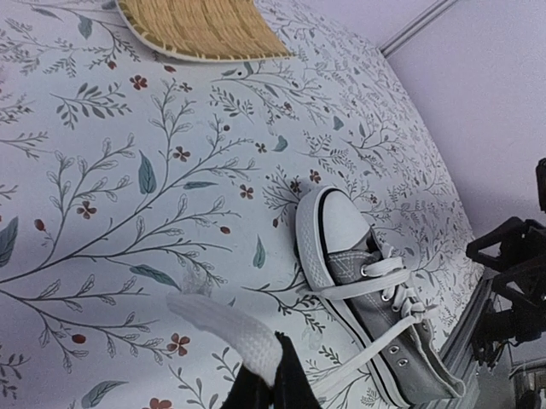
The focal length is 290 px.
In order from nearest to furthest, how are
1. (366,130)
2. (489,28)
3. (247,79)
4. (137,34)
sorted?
(137,34), (247,79), (366,130), (489,28)

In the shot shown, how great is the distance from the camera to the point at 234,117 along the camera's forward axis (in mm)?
270

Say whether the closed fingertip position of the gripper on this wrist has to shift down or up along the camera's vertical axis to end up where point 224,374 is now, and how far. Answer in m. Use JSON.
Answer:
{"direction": "down", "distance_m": 0.064}

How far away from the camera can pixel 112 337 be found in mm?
139

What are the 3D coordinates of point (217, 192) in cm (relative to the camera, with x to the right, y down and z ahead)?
(-4.2, -0.7, 22.5)

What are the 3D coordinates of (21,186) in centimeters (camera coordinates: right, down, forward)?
(-15.7, -0.9, 13.7)

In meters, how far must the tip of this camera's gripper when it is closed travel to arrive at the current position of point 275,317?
0.122

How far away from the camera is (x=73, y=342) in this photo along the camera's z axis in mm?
125

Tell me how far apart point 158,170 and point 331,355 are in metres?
0.207

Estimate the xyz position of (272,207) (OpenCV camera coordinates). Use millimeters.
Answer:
(2, 6, 253)

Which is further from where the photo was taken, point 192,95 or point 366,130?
point 366,130

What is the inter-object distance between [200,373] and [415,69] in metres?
0.882

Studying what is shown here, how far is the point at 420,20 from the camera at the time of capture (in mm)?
654

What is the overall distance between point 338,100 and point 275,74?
0.395ft

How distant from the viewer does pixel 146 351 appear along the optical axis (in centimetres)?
14.8

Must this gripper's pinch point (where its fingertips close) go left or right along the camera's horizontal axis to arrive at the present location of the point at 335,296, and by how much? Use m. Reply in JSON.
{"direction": "right", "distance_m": 0.049}

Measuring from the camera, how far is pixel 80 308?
13.5 centimetres

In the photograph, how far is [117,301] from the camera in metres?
0.151

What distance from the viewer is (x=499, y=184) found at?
1.906ft

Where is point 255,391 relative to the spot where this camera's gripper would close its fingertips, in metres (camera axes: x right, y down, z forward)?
(-0.004, -0.004, -0.032)

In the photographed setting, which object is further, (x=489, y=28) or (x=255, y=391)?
(x=489, y=28)

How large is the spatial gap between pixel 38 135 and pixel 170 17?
199mm

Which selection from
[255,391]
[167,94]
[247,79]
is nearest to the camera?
[255,391]

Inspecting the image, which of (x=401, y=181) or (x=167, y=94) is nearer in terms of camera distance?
(x=167, y=94)

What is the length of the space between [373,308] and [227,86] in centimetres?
25.2

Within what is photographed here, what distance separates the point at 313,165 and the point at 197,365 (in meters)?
0.227

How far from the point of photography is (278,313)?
0.212 meters
